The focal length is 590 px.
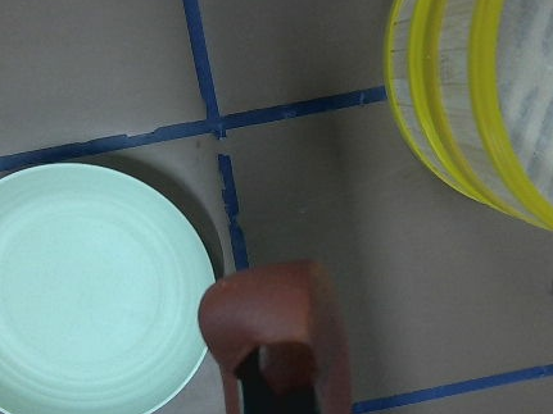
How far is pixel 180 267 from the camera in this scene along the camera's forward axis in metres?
0.43

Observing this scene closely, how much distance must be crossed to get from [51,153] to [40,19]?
91mm

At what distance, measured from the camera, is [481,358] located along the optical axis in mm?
482

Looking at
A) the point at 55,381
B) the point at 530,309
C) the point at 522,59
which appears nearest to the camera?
the point at 522,59

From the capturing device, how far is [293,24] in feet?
1.35

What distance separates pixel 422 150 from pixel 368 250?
8.7 centimetres

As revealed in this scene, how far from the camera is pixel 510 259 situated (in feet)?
1.53

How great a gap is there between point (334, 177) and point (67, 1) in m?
0.22

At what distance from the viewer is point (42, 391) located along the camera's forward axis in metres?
0.43

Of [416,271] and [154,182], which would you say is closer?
[154,182]

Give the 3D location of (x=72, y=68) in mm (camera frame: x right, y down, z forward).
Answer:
(-140, -95, 399)

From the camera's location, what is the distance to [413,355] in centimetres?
47.5

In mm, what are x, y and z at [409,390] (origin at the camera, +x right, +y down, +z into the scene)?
(105, 145, 482)

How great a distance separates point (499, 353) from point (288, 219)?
0.20 meters

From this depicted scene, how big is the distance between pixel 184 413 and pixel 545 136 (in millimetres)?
323

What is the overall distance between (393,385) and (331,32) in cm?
27.4

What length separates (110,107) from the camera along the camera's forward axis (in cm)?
40.7

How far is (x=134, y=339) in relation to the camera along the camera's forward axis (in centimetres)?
43.9

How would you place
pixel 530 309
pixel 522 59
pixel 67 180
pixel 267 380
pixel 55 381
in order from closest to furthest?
1. pixel 267 380
2. pixel 522 59
3. pixel 67 180
4. pixel 55 381
5. pixel 530 309

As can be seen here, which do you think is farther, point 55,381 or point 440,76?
point 55,381

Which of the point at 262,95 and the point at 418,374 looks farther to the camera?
the point at 418,374

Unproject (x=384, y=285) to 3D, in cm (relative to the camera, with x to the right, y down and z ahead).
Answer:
(8.1, 5.9, 46.0)

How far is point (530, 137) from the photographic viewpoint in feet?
1.16
